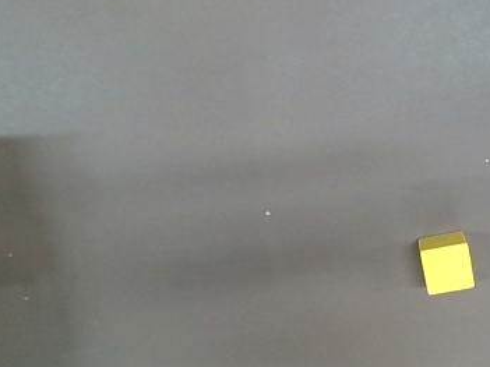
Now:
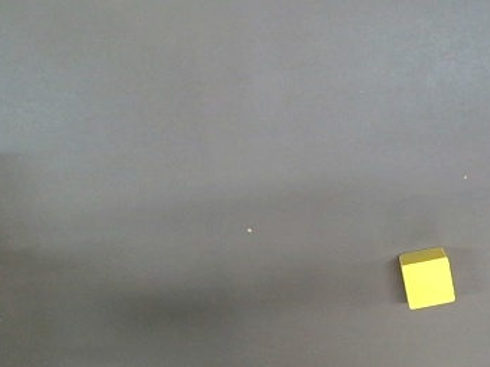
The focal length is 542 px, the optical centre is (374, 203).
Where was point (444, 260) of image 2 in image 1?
[463, 245]
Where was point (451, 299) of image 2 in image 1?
[470, 285]
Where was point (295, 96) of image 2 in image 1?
[312, 78]
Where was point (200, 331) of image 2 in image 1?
[220, 312]
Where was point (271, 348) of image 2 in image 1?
[290, 329]
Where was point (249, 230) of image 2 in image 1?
[267, 213]
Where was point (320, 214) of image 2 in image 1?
[338, 197]
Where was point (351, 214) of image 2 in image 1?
[369, 197]
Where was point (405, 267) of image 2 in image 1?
[424, 252]
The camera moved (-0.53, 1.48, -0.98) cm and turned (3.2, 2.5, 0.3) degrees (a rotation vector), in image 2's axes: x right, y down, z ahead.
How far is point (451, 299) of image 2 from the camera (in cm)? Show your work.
Same point in image 1: (470, 285)
Lens distortion: small
Without the rotation = (470, 285) rotated by (-3.2, -2.5, -0.3) degrees = (447, 315)
Shift in y = 315 - 299 = 16 px
Pixels from centre = 315 - 203 = 112 px
Depth = (focal length * move down - pixels from centre * move ahead) / shift = (542 * 1.48 - 112 * (-0.98)) / 16 = (802.16 - (-109.76)) / 16 = 911.92 / 16 = 57.0 cm
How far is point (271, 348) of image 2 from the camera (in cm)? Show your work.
Same point in image 1: (290, 329)
Lens distortion: small
Without the rotation = (290, 329) rotated by (-3.2, -2.5, -0.3) degrees = (265, 363)
Shift in y = 363 - 348 = 15 px
Pixels from centre = 363 - 203 = 160 px
Depth = (focal length * move down - pixels from centre * move ahead) / shift = (542 * 1.48 - 160 * (-0.98)) / 15 = (802.16 - (-156.8)) / 15 = 958.96 / 15 = 63.9 cm
